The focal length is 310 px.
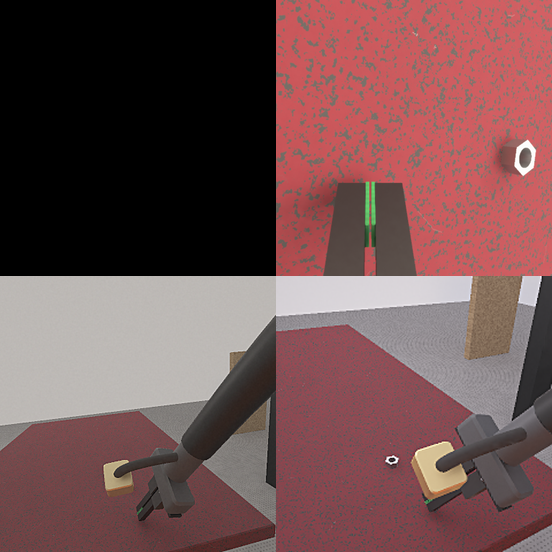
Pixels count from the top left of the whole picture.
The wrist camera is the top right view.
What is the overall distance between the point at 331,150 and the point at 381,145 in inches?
1.01

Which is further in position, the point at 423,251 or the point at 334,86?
the point at 423,251

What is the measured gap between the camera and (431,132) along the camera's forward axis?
0.544 feet

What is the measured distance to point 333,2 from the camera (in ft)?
0.418

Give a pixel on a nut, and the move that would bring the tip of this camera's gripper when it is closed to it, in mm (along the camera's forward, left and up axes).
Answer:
(513, 155), offset (60, -78, 13)

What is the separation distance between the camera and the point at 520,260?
0.223 m

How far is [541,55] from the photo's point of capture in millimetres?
219

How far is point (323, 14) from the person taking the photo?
12.5 centimetres

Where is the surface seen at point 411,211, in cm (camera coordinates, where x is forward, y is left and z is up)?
(16.1, 0.1, -3.8)

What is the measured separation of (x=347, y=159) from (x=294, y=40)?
55mm

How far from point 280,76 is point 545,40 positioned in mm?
180

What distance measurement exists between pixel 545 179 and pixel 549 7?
0.118 metres

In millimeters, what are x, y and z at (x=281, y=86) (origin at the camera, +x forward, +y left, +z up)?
(117, 52, 20)

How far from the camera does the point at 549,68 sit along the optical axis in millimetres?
226

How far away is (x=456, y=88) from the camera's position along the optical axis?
0.174 m

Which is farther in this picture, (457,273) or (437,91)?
(457,273)

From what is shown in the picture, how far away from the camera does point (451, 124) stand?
174mm
